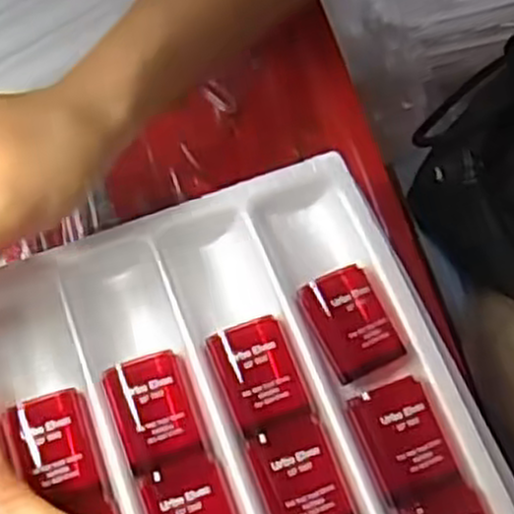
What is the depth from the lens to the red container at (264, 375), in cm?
30.2
